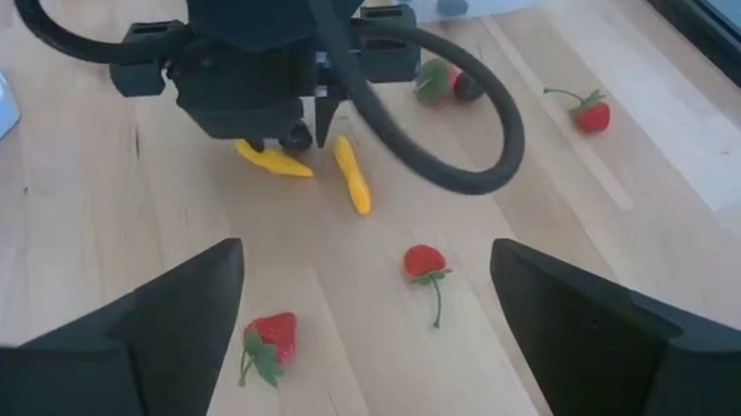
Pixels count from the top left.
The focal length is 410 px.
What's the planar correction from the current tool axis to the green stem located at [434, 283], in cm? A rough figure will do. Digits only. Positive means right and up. (+5, -10)
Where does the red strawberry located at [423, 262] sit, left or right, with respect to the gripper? right
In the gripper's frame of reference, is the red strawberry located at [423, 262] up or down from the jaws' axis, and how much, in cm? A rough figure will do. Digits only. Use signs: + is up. -8
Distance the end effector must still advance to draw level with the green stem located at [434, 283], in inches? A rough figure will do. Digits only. 5
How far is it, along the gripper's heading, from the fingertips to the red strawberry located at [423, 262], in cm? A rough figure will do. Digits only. 14
